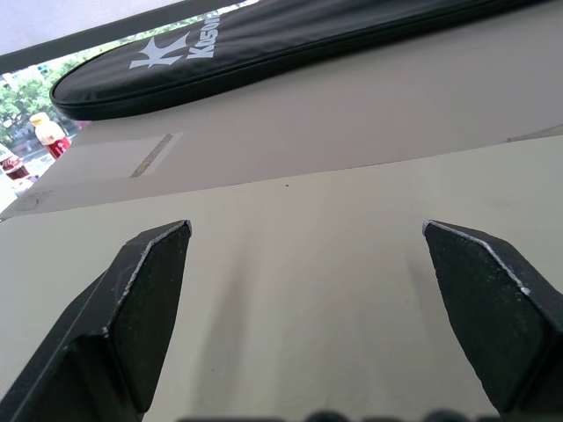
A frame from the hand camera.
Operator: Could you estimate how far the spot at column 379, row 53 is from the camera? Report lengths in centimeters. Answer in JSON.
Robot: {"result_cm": 30.3}
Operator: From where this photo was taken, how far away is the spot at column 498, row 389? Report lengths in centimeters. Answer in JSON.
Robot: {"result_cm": 7.0}
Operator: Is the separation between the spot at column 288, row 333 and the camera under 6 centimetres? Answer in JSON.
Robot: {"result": false}
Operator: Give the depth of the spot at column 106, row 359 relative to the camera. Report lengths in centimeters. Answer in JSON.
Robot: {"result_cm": 5.9}
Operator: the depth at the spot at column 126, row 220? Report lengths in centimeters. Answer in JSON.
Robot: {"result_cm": 20.0}
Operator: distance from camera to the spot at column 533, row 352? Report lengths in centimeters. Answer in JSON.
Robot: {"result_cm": 6.0}
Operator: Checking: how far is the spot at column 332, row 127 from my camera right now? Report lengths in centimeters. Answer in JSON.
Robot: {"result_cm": 22.5}
